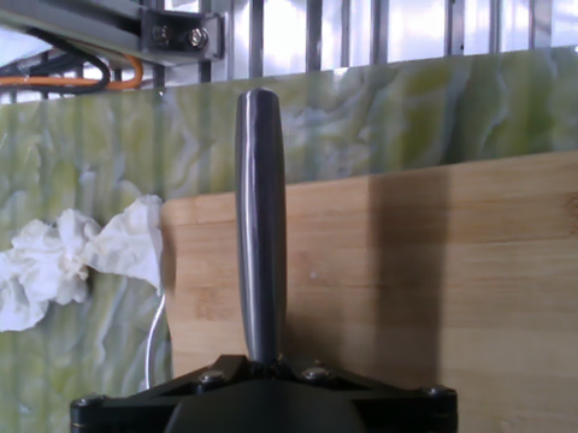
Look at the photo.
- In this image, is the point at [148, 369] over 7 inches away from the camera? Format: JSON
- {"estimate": true}
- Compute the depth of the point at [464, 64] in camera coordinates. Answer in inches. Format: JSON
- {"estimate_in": 10.8}
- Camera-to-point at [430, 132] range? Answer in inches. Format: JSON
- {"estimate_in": 11.2}
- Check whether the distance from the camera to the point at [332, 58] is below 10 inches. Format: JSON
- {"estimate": false}
